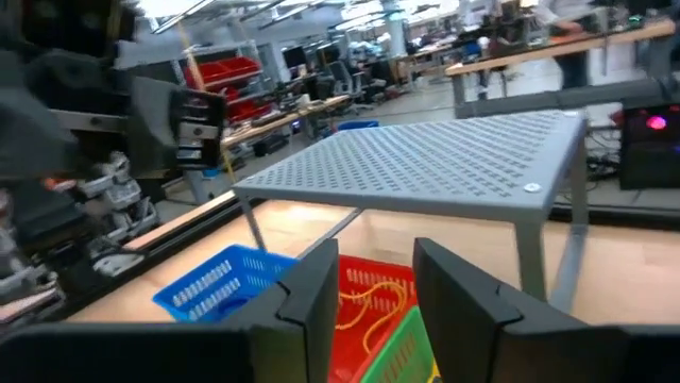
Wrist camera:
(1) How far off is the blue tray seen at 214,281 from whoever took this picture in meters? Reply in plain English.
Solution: Maybe 0.418 meters.
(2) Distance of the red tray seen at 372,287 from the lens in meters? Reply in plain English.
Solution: Its depth is about 0.330 meters.
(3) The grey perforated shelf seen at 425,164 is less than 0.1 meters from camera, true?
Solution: no
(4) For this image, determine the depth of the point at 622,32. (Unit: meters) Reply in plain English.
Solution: The point at 622,32 sits about 2.089 meters away.
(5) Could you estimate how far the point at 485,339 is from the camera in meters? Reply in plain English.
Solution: The camera is 0.063 meters from the point at 485,339.
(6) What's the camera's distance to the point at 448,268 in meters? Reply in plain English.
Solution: Approximately 0.082 meters.
